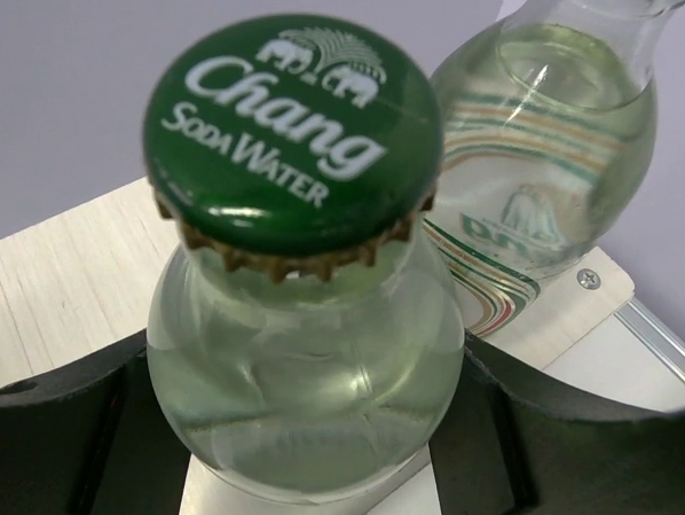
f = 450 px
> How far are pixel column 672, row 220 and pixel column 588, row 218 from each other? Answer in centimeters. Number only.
58.1
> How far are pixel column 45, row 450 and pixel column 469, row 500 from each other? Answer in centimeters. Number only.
7.5
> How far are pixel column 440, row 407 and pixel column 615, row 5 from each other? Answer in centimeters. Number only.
8.5
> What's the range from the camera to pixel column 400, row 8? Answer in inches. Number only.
20.1
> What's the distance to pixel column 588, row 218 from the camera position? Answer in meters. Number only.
0.111
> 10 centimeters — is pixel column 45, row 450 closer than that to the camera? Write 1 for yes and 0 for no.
1
